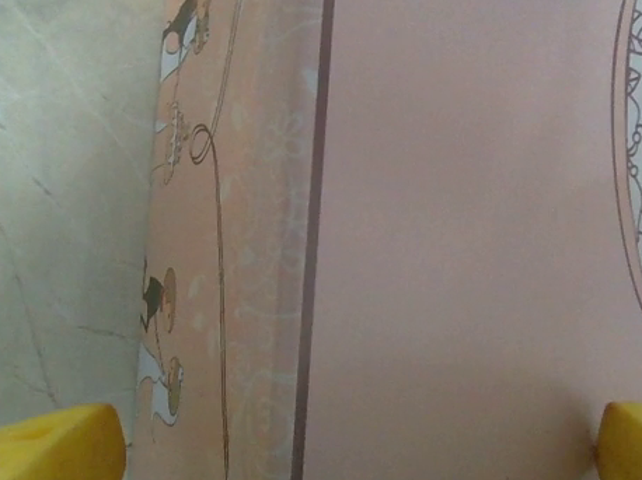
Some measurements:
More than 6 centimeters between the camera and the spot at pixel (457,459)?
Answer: yes
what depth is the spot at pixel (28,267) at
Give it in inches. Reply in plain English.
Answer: The distance between the lens and the spot at pixel (28,267) is 4.9 inches.
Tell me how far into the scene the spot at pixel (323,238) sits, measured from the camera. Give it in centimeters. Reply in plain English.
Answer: From the lens, the spot at pixel (323,238) is about 6.6 centimeters away.
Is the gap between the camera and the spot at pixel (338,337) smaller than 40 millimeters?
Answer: no
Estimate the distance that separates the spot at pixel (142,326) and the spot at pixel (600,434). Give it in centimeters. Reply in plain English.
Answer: The spot at pixel (600,434) lies at a distance from the spot at pixel (142,326) of about 9.8 centimeters.
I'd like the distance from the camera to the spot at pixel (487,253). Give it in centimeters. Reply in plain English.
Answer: Looking through the camera, the spot at pixel (487,253) is about 7.9 centimeters away.
